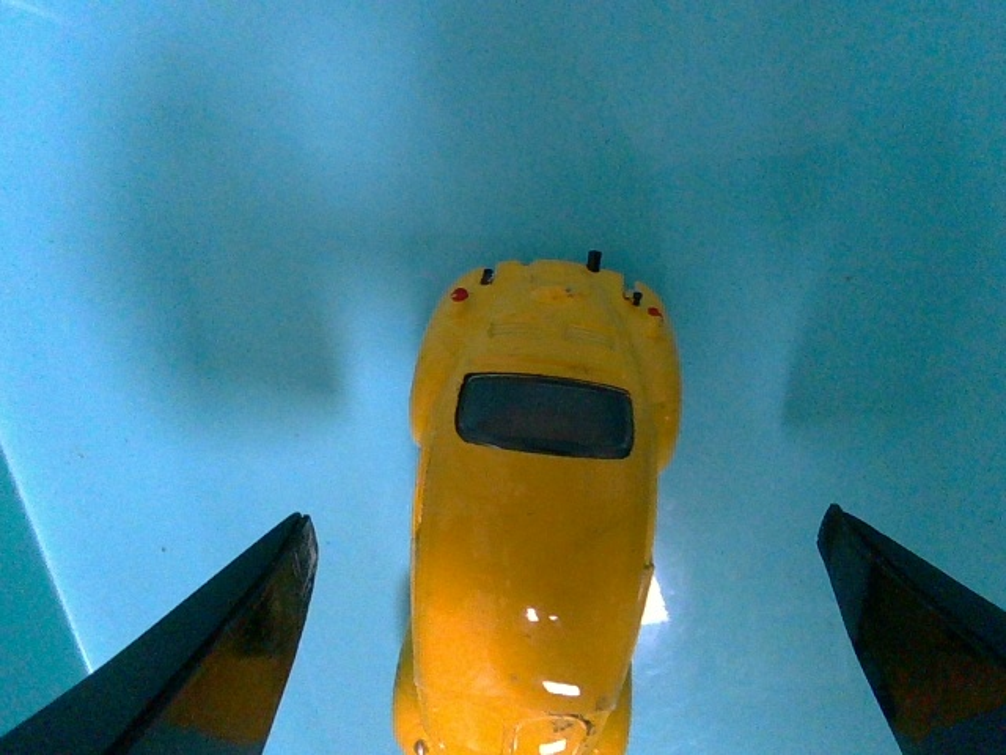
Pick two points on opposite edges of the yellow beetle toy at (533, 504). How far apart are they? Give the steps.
Physical span ≈ 3.4 cm
Endpoints: (416, 498), (656, 512)
Span in the image = √((656 - 416)² + (512 - 498)²) = 240 px
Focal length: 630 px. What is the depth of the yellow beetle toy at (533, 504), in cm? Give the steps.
Depth = focal length × physical span / span in the image = 630 × 3.4 / 240 = 8.9 cm
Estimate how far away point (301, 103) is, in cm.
11.6
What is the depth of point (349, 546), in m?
0.134
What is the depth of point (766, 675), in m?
0.134
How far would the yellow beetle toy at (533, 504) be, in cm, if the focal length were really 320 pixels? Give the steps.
Depth = focal length × physical span / span in the image = 320 × 3.4 / 240 = 4.5 cm
